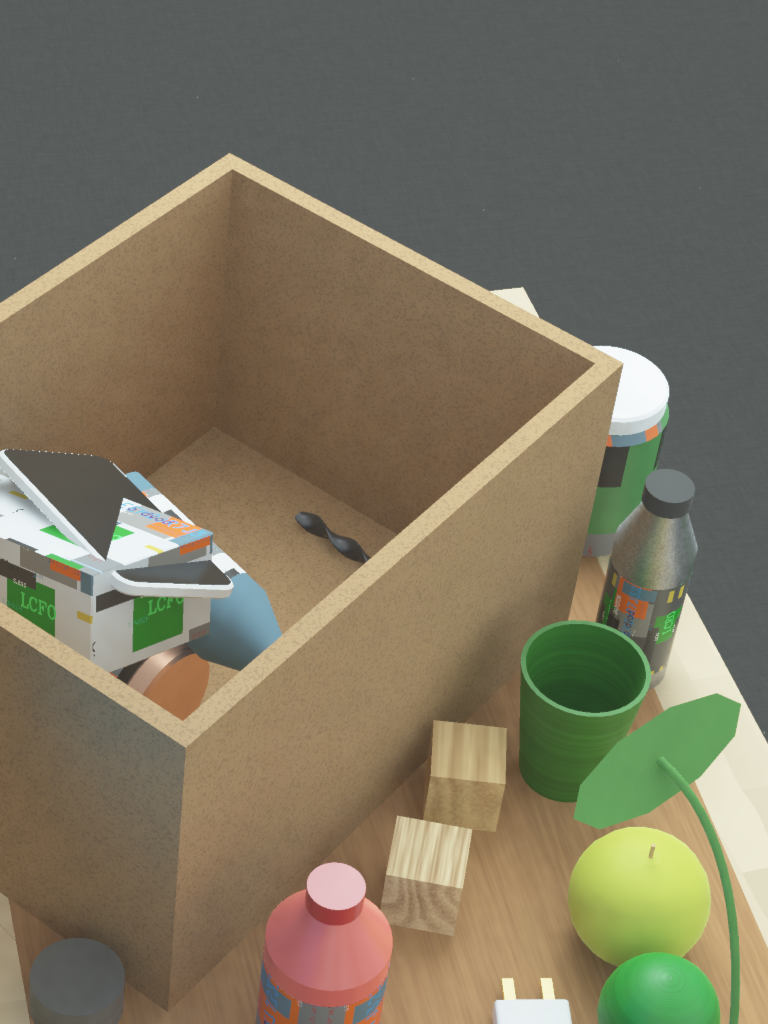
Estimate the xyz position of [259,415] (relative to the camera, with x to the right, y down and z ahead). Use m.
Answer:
(-0.084, -0.065, 1.656)

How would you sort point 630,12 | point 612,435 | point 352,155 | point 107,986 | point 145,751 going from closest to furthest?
1. point 145,751
2. point 107,986
3. point 612,435
4. point 352,155
5. point 630,12

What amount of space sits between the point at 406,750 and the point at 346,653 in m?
0.169

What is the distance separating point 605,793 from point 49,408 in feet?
1.959

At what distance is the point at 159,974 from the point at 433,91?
231.1cm

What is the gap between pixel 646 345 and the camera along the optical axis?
3.098m

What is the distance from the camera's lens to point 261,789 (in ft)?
4.261

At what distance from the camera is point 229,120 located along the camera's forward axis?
11.046 feet

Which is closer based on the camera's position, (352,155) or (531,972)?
(531,972)

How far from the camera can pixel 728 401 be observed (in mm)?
3034

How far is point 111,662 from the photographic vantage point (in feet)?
4.316

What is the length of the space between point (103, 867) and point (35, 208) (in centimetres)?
198.7

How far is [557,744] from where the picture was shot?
1438 millimetres

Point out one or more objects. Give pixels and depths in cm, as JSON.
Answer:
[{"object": "cup", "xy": [581, 683], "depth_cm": 149.1}, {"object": "bottle", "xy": [325, 954], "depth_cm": 124.2}]

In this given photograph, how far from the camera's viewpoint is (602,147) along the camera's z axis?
341.0 cm

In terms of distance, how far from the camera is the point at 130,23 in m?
3.518

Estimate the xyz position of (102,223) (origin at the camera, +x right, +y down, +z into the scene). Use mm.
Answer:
(-364, -373, 3170)

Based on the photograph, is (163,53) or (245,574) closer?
(245,574)
